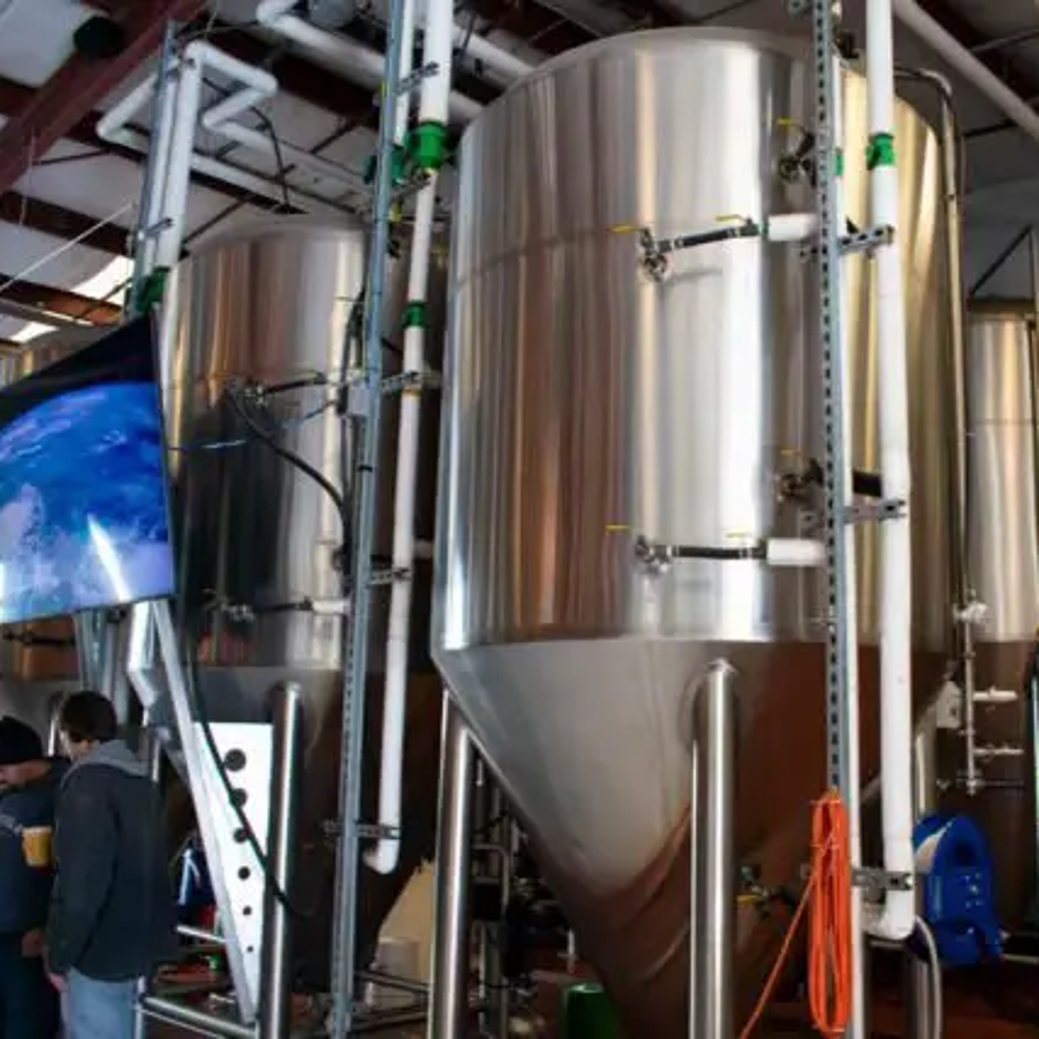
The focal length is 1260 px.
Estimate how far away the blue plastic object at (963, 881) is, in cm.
292.4
